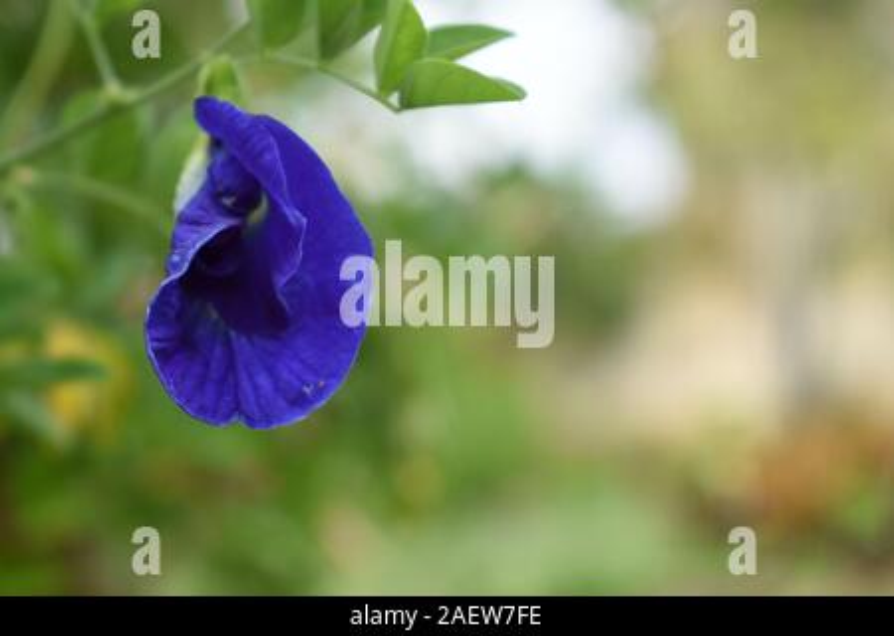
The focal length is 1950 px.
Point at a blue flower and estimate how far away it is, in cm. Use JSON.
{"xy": [257, 281], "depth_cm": 27.5}
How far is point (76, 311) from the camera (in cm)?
39.8
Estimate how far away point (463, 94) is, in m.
0.274
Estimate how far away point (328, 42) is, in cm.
28.6
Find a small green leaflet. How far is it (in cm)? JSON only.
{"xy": [453, 86], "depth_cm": 27.4}
